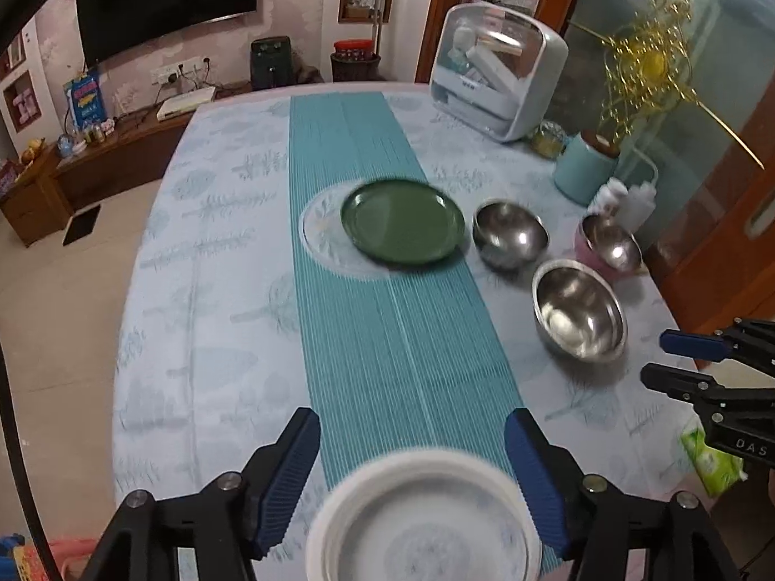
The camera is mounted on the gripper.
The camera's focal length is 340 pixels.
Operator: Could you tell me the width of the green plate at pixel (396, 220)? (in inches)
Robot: 6.9
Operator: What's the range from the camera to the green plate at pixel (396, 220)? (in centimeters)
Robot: 47.6
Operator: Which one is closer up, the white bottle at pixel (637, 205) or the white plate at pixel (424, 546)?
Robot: white plate
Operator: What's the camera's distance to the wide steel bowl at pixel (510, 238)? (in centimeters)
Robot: 46.2
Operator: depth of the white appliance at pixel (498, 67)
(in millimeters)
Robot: 540
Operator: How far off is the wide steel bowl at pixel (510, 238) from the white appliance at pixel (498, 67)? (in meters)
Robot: 0.422
